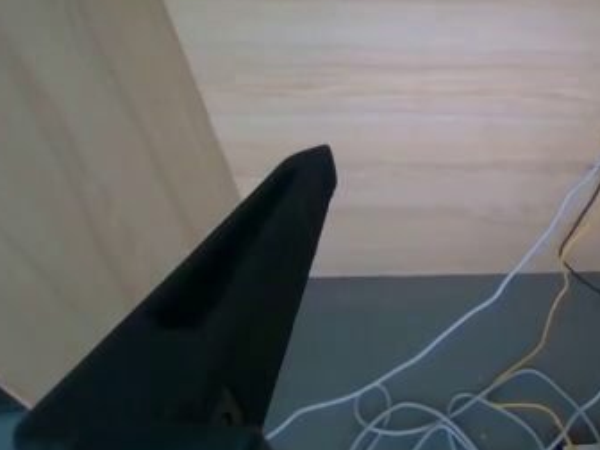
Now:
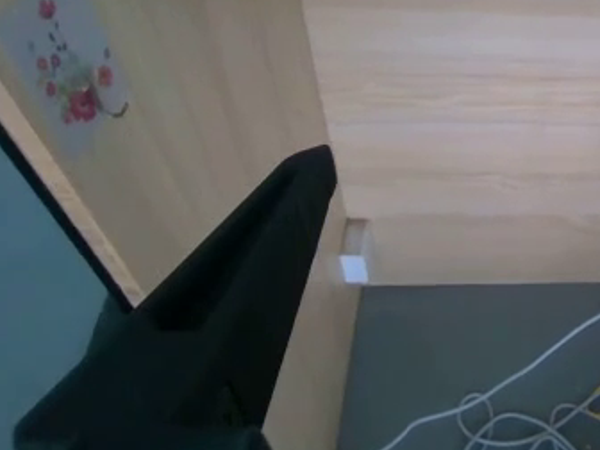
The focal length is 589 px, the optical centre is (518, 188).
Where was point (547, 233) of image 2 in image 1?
[450, 223]
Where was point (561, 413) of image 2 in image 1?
[459, 402]
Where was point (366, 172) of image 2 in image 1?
[257, 163]
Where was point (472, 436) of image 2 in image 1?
[366, 425]
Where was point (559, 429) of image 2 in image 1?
[454, 418]
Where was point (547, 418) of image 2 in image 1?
[444, 408]
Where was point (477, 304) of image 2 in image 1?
[385, 295]
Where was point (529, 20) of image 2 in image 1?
[392, 8]
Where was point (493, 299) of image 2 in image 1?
[401, 290]
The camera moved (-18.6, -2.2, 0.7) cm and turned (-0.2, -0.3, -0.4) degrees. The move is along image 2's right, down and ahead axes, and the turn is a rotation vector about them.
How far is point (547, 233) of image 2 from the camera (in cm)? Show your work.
Same point in image 1: (450, 223)
Lens distortion: small
Corrected for the turn = (450, 223) rotated by (0.2, 0.3, 0.4) degrees = (453, 220)
Shift in x = 453 - 547 = -94 px
Pixels from centre = 453 - 518 = -65 px
Depth = (focal length * move right - pixels from centre * move ahead) / shift = (589 * (-18.6) - (-65) * 0.7) / (-94) = (-10955.4 - (-45.5)) / (-94) = -10909.9 / (-94) = 116.1 cm
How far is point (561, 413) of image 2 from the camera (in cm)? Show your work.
Same point in image 1: (459, 402)
Lens distortion: small
Corrected for the turn = (459, 402) rotated by (0.2, 0.3, 0.4) degrees = (461, 399)
Shift in x = 461 - 561 = -100 px
Pixels from centre = 461 - 518 = -57 px
Depth = (focal length * move right - pixels from centre * move ahead) / shift = (589 * (-18.6) - (-57) * 0.7) / (-100) = (-10955.4 - (-39.9)) / (-100) = -10915.5 / (-100) = 109.2 cm
